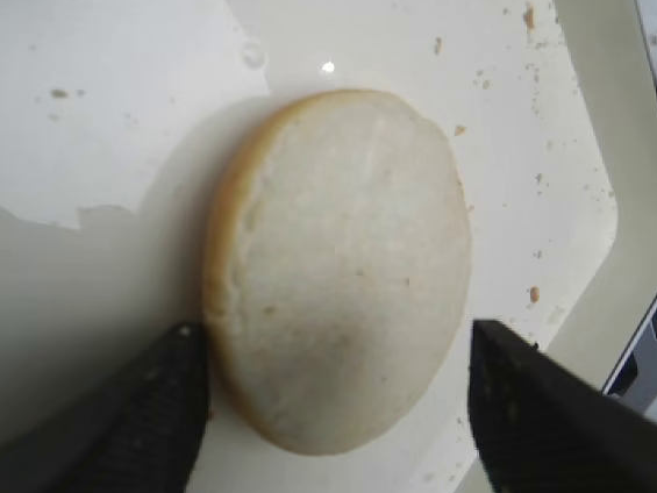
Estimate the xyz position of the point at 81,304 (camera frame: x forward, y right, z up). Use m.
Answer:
(0.124, -0.053, -0.012)

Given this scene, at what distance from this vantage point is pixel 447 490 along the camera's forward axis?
0.215 m

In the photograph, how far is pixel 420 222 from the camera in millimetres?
149

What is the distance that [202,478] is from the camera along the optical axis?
0.490 ft

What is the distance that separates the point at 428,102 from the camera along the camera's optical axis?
17.5 centimetres

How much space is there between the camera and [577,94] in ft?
0.735

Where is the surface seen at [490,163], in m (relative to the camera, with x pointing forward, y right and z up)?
(0.198, 0.057, 0.029)

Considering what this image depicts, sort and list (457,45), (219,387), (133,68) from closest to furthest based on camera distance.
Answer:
(133,68) < (219,387) < (457,45)

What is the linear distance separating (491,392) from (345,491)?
9.4cm

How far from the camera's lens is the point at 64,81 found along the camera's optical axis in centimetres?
11.4

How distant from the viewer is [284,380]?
12.4cm

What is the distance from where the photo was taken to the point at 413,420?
196 mm

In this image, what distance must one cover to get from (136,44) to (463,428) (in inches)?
6.74

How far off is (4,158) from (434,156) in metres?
0.099

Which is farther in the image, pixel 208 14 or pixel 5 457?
pixel 208 14

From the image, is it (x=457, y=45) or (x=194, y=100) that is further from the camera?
(x=457, y=45)

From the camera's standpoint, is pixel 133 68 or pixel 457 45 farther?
pixel 457 45

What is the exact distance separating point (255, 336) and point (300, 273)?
16mm

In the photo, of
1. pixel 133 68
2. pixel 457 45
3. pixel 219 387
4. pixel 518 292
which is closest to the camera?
pixel 133 68

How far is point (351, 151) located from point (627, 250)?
183 millimetres

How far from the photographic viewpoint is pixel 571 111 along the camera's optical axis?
0.733 ft

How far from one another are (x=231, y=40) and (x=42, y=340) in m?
0.078

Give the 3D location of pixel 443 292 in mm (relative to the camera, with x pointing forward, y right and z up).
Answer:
(163, 33, -13)
